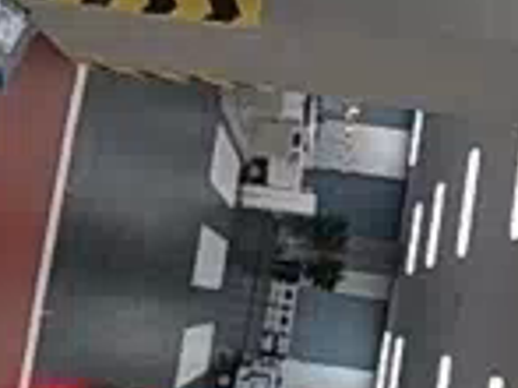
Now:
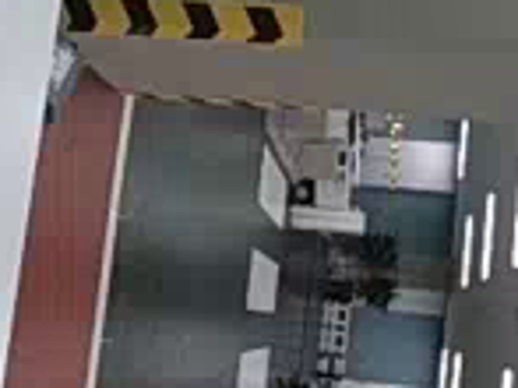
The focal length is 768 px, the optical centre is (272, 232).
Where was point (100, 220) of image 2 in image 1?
[47, 190]
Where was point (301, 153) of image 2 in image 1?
[255, 131]
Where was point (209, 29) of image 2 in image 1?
[166, 4]
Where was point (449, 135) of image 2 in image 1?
[403, 122]
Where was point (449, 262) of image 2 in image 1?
[396, 248]
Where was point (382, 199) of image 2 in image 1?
[334, 182]
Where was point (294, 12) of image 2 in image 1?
out of view
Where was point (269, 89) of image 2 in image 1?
[225, 69]
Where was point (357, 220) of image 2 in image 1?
[308, 202]
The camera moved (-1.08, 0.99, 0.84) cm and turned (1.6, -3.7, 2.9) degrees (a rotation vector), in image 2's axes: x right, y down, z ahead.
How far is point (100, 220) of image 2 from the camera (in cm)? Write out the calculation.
Match in image 1: (47, 190)
Lens distortion: small
With the camera's turn undone = (47, 190) rotated by (-1.6, 3.7, -2.9) degrees = (99, 222)
Disparity in y = 222 - 220 = 2 px, too small to triangulate
Estimated depth ≈ 305.6 cm
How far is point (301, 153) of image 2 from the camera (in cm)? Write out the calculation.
Match in image 1: (255, 131)
Lens distortion: small
With the camera's turn undone = (255, 131) rotated by (-1.6, 3.7, -2.9) degrees = (300, 152)
Disparity in x = 300 - 301 = -1 px, too small to triangulate
Estimated depth ≈ 866.4 cm
